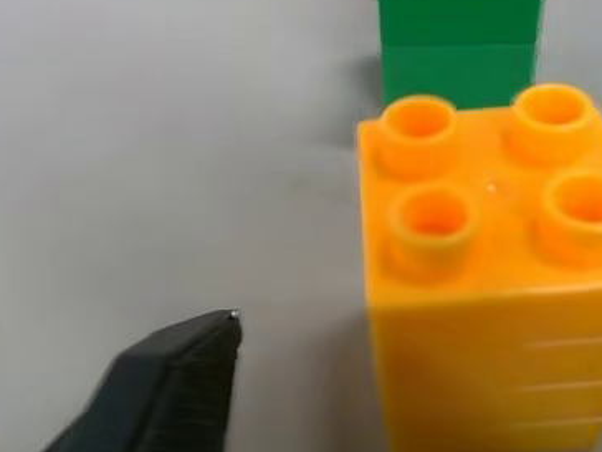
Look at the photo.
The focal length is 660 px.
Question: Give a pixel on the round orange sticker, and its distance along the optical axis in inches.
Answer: I don't see a round orange sticker.

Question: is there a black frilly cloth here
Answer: nope

